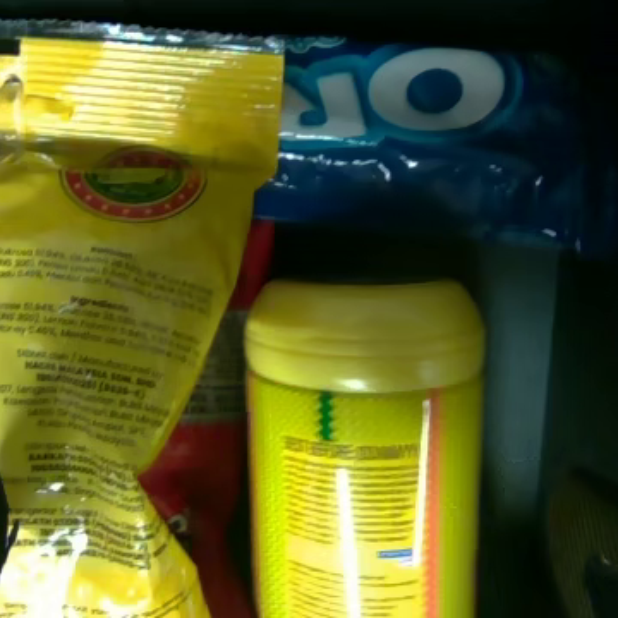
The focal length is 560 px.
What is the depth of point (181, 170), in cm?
11.9
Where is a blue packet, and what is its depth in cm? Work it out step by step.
Position in the image: (436, 143)
Edges: (283, 124), (605, 158)
Size in pixels = sqrt((605 - 283)^2 + (158 - 124)^2) = 324 px
Physical size ≈ 7.0 cm
Depth = focal length * physical size / size in pixels = 560 * 7.0 / 324 = 12.1 cm
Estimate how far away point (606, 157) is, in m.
0.12
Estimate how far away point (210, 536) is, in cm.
15.3
